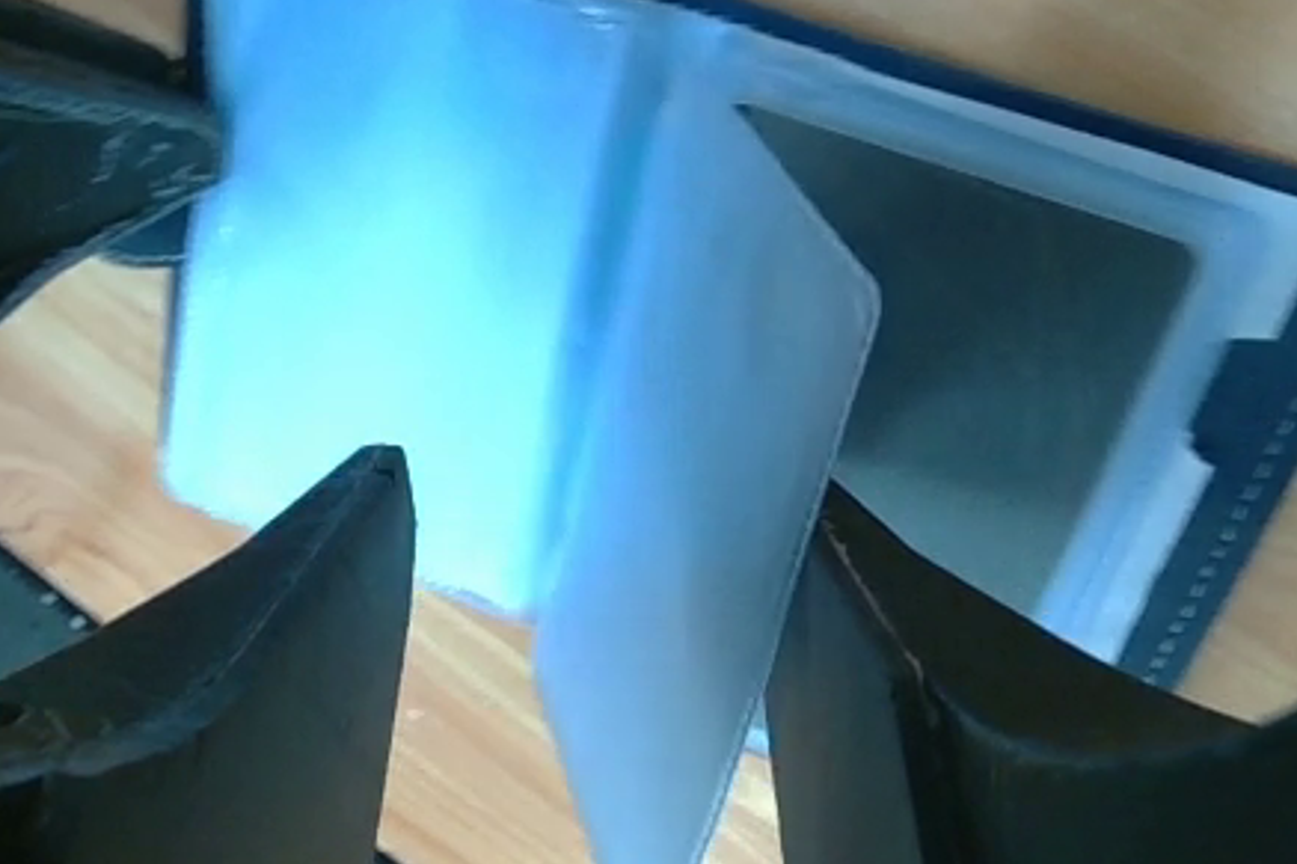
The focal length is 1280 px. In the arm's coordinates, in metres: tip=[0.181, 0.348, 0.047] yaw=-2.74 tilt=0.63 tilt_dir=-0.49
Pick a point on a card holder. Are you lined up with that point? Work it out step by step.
Card holder: pixel (639, 247)
Spot straight below the gripper: (610, 393)
Error right in the image ~ 0.002 m
Error up in the image ~ 0.019 m
Image right, in the arm's axes = (cos(yaw), sin(yaw)) = (cos(-2.74), sin(-2.74)) = (-0.920, -0.391)
Image up, in the arm's axes = (-sin(yaw), cos(yaw)) = (0.391, -0.920)
Move = error right * image right + error up * image up = 0.002 * (-0.920, -0.391) + 0.019 * (0.391, -0.920) = (0.006, -0.018) m
Target = tip + move = (0.181, 0.348) + (0.006, -0.018) = (0.187, 0.330) m
Length of the move = sqrt(0.006**2 + (-0.018)**2) = 0.019 m
Lined up (within 0.02 m)? 0.019 < 0.02, so yes
